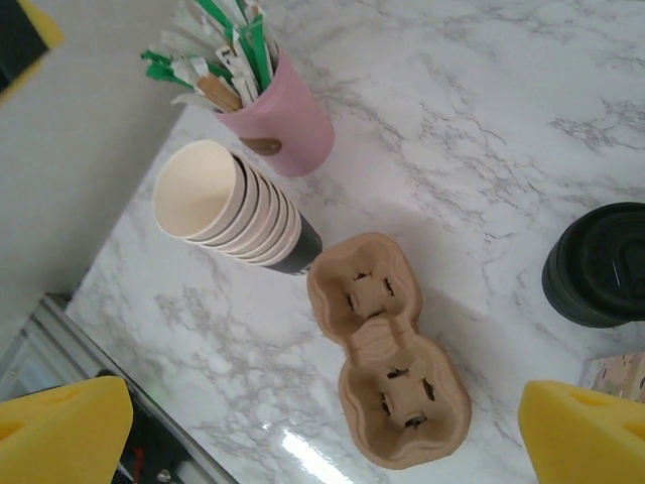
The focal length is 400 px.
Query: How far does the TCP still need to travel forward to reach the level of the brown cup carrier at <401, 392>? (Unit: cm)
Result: roughly 22.2 centimeters
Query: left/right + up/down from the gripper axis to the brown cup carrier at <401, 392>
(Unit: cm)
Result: right by 7.4 centimeters and down by 21.9 centimeters
